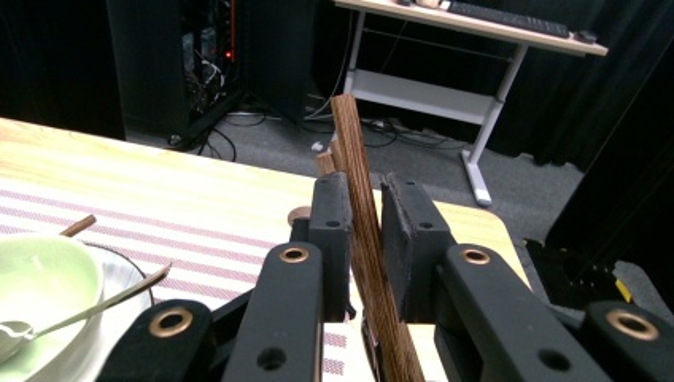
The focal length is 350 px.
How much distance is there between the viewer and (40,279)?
0.248m

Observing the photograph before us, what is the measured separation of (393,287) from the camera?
3.52 inches

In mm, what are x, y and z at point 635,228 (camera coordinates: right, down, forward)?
(938, 117, 1074)

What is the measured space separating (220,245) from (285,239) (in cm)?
6.7

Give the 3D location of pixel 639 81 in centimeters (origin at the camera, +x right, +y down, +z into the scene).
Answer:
(150.4, -54.0, 169.8)

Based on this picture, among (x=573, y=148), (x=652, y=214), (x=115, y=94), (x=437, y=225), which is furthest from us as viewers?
(x=573, y=148)

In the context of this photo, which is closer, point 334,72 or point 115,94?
point 115,94

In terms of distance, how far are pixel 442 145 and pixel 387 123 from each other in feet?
1.175

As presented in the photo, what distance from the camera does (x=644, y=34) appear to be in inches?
63.01

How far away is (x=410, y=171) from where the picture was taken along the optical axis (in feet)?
5.718

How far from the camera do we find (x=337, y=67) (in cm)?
189.8

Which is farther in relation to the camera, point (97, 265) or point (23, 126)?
point (23, 126)

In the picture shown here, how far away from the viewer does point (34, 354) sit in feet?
0.778

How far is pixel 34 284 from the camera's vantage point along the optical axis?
24.8cm

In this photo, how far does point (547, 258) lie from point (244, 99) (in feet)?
5.517

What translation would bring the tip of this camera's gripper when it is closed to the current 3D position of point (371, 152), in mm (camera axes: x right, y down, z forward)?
(179, -214, 1730)

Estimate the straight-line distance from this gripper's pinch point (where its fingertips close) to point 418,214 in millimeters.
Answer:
31

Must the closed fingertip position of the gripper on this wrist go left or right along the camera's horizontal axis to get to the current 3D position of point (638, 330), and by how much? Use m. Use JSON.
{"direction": "right", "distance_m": 0.039}

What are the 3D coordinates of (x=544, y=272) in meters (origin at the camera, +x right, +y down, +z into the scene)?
(0.774, 0.304, 1.274)

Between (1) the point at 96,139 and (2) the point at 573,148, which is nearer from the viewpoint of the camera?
(1) the point at 96,139

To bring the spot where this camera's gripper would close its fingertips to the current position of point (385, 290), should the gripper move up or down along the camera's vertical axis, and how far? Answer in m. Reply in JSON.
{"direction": "down", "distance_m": 0.022}

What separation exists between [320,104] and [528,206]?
48.49 inches

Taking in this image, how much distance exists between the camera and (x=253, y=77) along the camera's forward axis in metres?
1.858

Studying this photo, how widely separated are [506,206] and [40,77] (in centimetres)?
192.2

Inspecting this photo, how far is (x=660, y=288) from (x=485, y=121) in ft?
3.093

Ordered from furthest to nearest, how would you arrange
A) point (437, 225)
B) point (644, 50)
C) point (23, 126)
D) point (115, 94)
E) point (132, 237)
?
point (644, 50), point (115, 94), point (23, 126), point (132, 237), point (437, 225)

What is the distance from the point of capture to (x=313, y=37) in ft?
4.606
